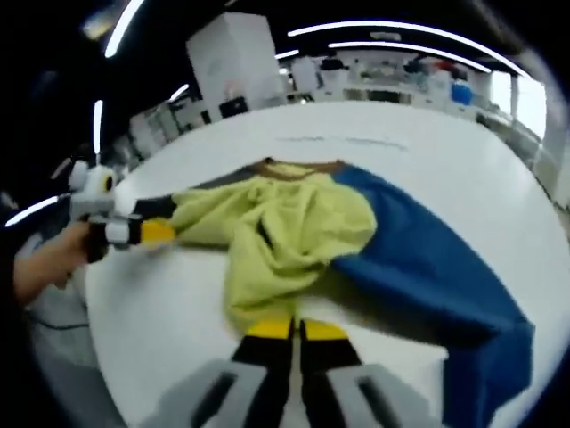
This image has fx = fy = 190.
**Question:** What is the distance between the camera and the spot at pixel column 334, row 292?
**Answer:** The depth is 13.2 cm.

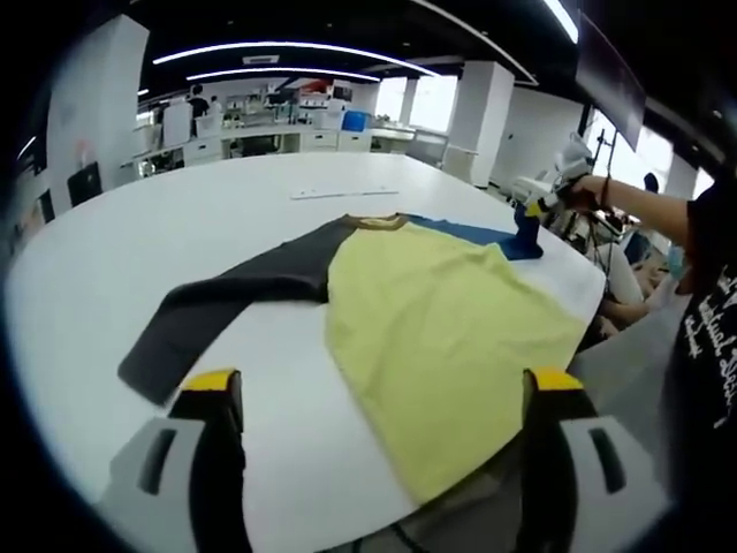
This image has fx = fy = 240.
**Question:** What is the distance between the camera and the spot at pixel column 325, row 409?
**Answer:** The depth is 17.7 cm.

